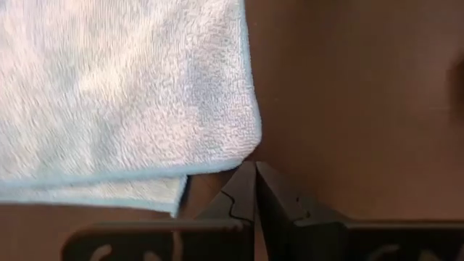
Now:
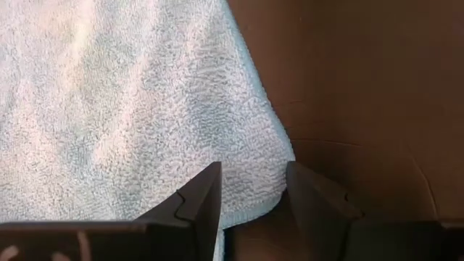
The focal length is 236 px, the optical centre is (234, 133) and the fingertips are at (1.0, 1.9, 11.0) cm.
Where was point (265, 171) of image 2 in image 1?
[235, 138]
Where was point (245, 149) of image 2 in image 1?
[224, 117]
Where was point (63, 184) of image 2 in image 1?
[41, 100]
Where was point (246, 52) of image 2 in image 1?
[247, 43]
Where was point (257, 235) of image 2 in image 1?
[207, 183]
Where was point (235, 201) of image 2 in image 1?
[206, 154]
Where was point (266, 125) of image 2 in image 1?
[246, 103]
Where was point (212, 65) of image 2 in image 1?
[216, 43]
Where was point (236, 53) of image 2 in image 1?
[239, 41]
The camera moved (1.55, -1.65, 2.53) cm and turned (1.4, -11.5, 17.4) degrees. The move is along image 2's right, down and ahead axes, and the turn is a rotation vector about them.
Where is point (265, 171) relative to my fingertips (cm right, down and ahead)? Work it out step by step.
Match in image 1: (235, 138)
Lens distortion: small
Corrected for the turn = (235, 138) rotated by (-1.4, 11.5, -17.4) degrees = (285, 136)
Shift in y = 136 - 171 = -35 px
Pixels from centre = 136 - 133 = 3 px
Depth = (focal length * move down - pixels from centre * move ahead) / shift = (236 * (-1.65) - 3 * 2.53) / (-35) = (-389.4 - 7.59) / (-35) = -396.99 / (-35) = 11.3 cm
Right of the camera = (x - centre x) * depth / focal length = (265 - 234) * 11.3 / 236 = 1.5 cm
Down from the camera = (y - centre y) * depth / focal length = (171 - 133) * 11.3 / 236 = 1.8 cm
From the fingertips = (right, down, depth) - fingertips = (1.5, 1.8, 11.3) - (1.0, 1.9, 11.0) = (0.5, -0.1, 0.3) cm
Is that point where the fingertips would close? yes
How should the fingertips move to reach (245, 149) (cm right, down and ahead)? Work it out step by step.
Match in image 1: (224, 117)
Lens distortion: small
Corrected for the turn = (224, 117) rotated by (-1.4, 11.5, -17.4) degrees = (267, 119)
Shift in y = 119 - 149 = -30 px
Pixels from centre = 119 - 133 = -14 px
Depth = (focal length * move down - pixels from centre * move ahead) / shift = (236 * (-1.65) - (-14) * 2.53) / (-30) = (-389.4 - (-35.42)) / (-30) = -353.98 / (-30) = 11.8 cm
Right of the camera = (x - centre x) * depth / focal length = (245 - 234) * 11.8 / 236 = 0.6 cm
Down from the camera = (y - centre y) * depth / focal length = (149 - 133) * 11.8 / 236 = 0.8 cm
From the fingertips = (right, down, depth) - fingertips = (0.6, 0.8, 11.8) - (1.0, 1.9, 11.0) = (-0.4, -1.1, 0.8) cm
Is that point where the fingertips would close? maybe
